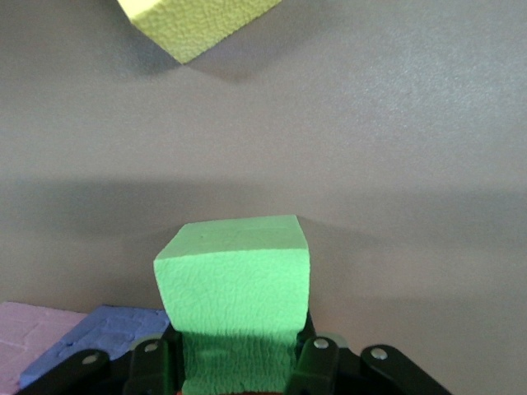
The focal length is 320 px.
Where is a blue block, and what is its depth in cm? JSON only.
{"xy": [110, 329], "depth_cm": 16.5}
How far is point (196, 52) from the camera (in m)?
0.158
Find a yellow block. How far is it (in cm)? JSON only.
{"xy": [185, 28], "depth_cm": 13.0}
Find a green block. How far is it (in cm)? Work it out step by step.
Position in the image: (233, 276)
Endpoints: (166, 312), (307, 301)
Size in the image = √((307 − 166)² + (312 − 301)²) = 141 px
Actual size ≈ 5.5 cm
Distance = focal length × actual size / size in the image = 320 × 5.5 / 141 = 12.5 cm
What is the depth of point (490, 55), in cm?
15.7
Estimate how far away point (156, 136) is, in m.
0.173
